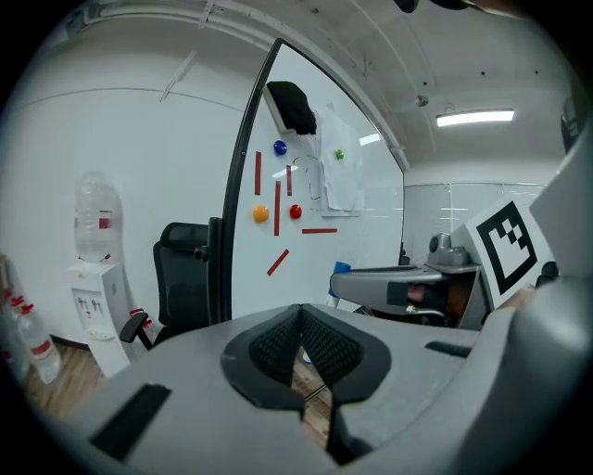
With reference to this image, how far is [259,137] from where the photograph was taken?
22.5 cm

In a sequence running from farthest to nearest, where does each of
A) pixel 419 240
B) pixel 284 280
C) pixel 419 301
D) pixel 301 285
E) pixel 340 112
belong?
pixel 419 240 → pixel 340 112 → pixel 301 285 → pixel 284 280 → pixel 419 301

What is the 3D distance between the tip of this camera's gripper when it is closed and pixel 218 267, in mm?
157

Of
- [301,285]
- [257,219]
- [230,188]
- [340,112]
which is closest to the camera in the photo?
[230,188]

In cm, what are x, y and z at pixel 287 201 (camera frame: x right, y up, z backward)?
(-1.9, 7.1, -27.7)

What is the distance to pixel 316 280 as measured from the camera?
353mm

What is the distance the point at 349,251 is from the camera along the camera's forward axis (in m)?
0.443

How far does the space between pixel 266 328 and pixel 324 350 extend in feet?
0.131

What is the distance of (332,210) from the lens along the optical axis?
36.0 centimetres

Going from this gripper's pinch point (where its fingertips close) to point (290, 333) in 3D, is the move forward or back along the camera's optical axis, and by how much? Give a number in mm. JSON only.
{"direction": "back", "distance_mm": 22}

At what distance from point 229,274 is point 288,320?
16.7 centimetres

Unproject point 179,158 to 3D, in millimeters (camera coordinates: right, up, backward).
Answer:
(-578, 386, -511)

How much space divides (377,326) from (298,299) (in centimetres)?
27.7

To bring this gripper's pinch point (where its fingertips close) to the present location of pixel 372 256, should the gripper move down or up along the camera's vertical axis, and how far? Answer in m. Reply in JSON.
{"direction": "down", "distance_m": 0.035}

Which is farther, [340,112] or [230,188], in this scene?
[340,112]

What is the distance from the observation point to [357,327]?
0.066m

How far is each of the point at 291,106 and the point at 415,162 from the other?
352.3cm

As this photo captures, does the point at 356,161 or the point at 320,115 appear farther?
the point at 356,161

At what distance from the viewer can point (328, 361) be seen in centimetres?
6.9

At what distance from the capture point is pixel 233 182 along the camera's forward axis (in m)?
0.208

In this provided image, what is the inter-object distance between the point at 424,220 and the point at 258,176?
3.337 meters

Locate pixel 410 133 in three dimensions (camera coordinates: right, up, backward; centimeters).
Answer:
(224.1, 204.9, -191.8)

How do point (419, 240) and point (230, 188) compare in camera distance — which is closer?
point (230, 188)

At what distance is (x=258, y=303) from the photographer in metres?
0.254

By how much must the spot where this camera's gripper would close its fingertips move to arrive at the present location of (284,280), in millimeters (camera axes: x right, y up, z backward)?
(-34, -40, -180)

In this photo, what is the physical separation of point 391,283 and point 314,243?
24.4 cm

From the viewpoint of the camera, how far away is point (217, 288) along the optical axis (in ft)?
0.648
